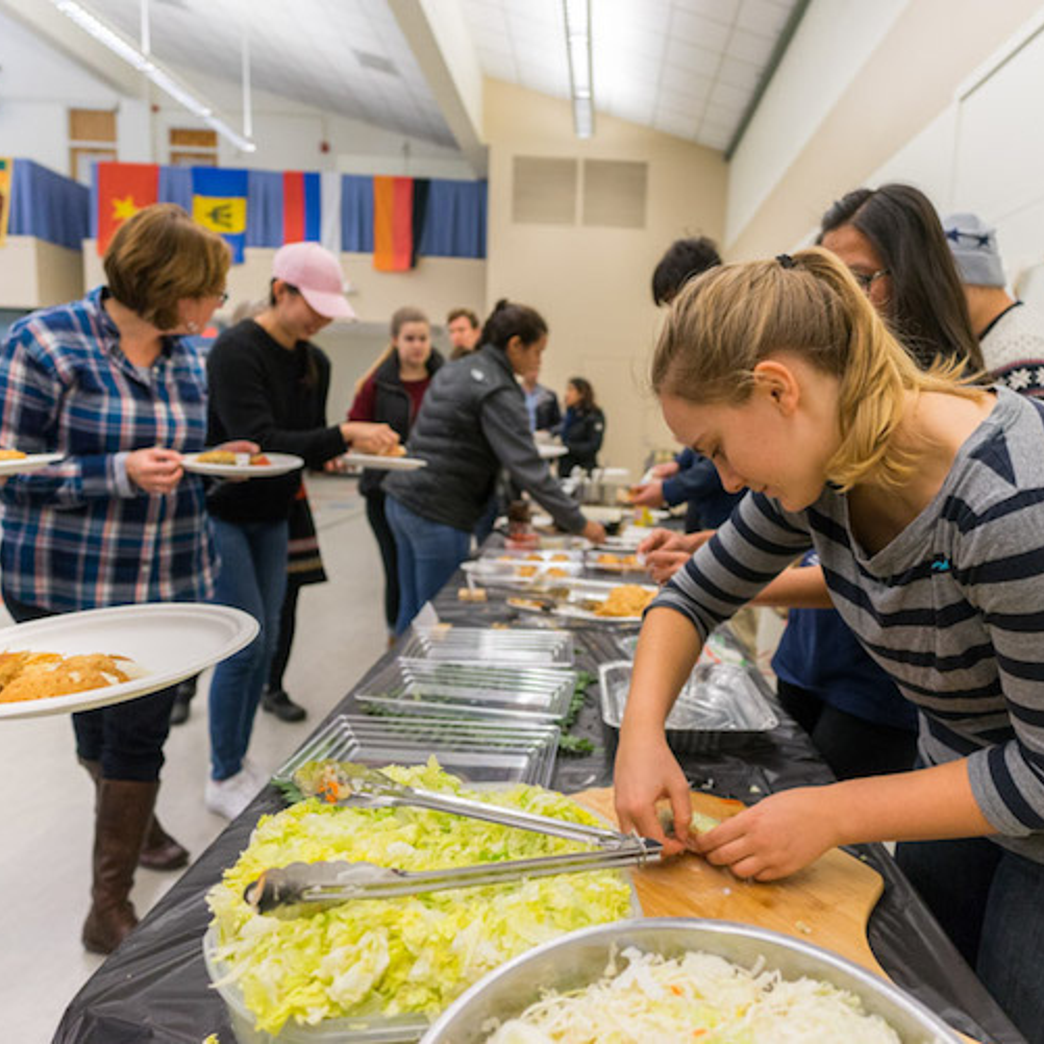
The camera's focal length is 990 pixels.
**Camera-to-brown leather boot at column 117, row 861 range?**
The depth is 1.87 m.

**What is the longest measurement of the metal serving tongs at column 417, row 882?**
0.34 m.

